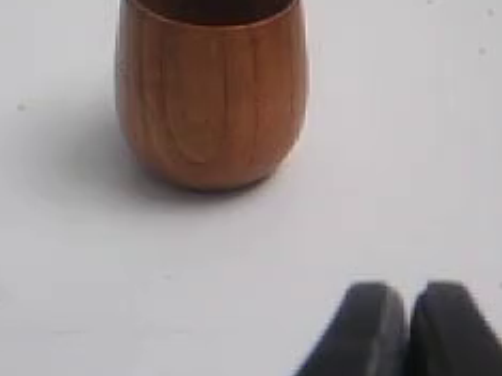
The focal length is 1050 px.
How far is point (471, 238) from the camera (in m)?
0.42
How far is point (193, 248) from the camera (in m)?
0.40
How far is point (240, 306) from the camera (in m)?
0.38
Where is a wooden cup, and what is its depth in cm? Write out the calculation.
Position in the image: (182, 120)
Edges: (116, 69), (306, 69)
Span in pixels = 306 - 116 = 190 px
Real span: about 7.2 cm
Depth = focal length * real span / span in pixels = 1050 * 7.2 / 190 = 39.8 cm
